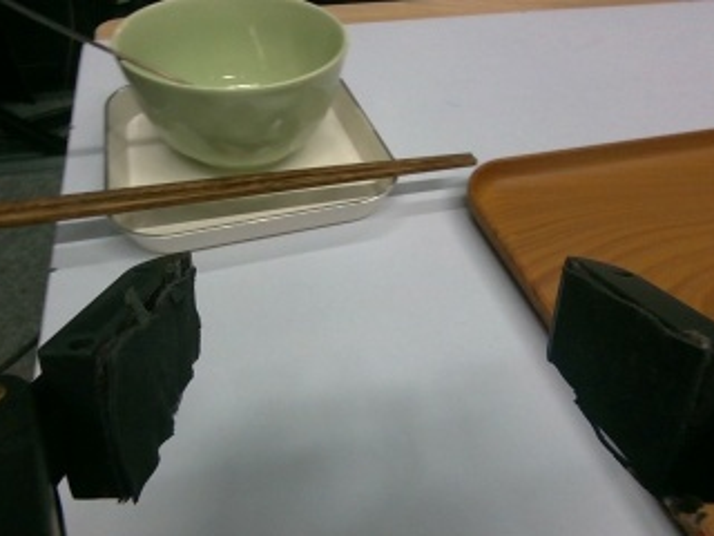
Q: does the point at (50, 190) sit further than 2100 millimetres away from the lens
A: Nope.
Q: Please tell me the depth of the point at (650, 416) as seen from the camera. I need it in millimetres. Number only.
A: 75
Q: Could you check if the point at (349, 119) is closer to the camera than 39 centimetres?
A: Yep.
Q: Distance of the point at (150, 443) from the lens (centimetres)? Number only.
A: 7.2
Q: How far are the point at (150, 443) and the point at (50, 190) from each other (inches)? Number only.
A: 51.1
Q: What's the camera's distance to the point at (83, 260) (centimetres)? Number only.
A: 22.5
